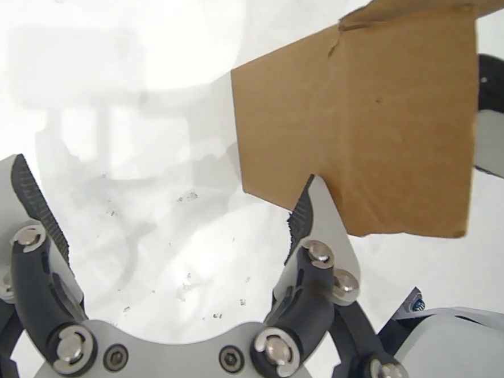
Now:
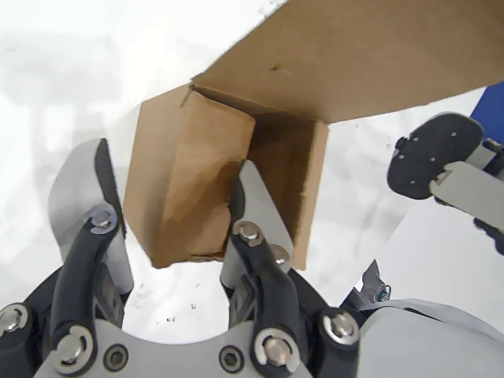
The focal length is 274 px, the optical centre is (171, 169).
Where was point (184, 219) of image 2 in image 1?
moved
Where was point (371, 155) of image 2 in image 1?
hidden
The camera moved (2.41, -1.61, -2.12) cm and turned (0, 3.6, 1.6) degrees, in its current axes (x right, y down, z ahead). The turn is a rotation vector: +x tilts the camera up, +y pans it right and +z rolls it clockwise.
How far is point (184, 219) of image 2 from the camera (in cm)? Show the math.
In image 1: it moved, so can't triangulate
Depth by eye ≈ 12.6 cm
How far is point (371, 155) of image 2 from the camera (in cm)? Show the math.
In image 1: hidden, so can't triangulate
Depth by eye ≈ 26.8 cm
